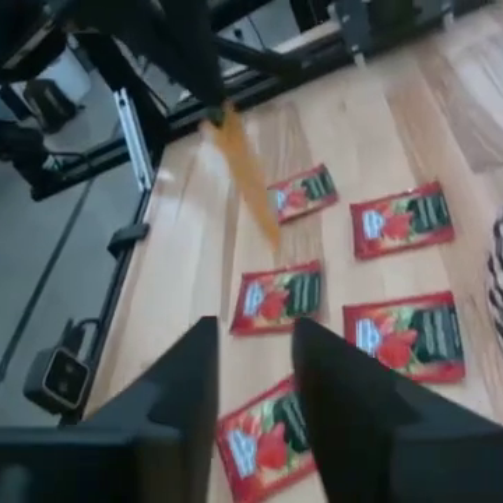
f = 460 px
Prompt: How much should the claw move across and up or down to aim at the red strawberry tea sachet @ column 261, row 432? [cm]
Response: Right 2.2 cm; down 16.4 cm

Prompt: i need the depth for the red strawberry tea sachet @ column 261, row 432
[cm]
Response: 30.5 cm

